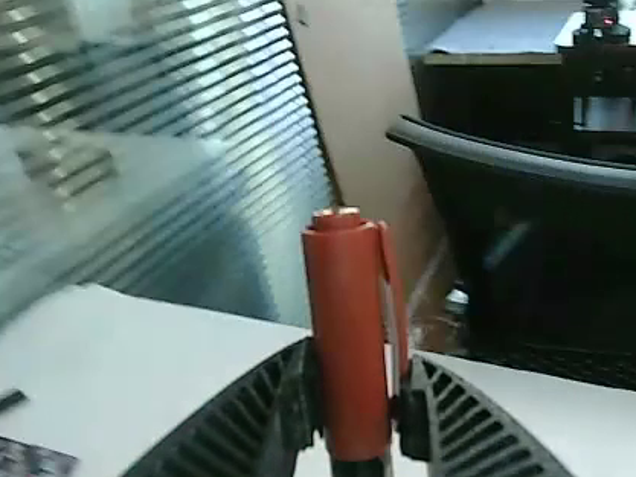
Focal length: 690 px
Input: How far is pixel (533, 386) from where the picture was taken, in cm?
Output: About 57.1 centimeters.
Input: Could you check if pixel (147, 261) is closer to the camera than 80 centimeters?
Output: No.
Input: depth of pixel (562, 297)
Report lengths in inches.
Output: About 27.6 inches.
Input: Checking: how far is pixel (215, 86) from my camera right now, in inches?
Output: About 46.1 inches.
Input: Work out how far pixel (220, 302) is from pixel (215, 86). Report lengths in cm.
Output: About 37.0 centimeters.
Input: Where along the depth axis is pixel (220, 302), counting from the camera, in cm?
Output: About 122.8 centimeters.
